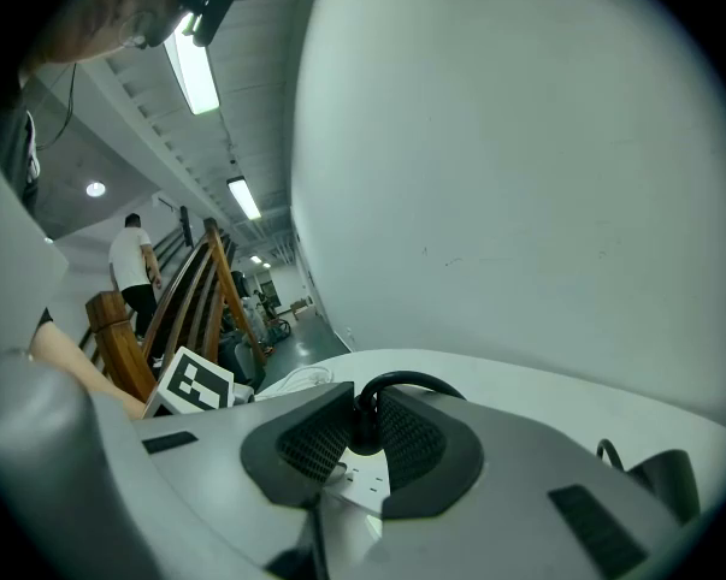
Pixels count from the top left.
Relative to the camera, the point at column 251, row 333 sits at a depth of 7.8 ft.
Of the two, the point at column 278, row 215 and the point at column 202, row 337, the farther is the point at column 278, row 215.
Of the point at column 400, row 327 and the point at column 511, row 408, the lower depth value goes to the point at column 511, row 408.
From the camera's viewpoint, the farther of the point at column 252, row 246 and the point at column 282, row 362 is the point at column 252, row 246.
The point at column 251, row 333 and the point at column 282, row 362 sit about 2.1 ft from each other.
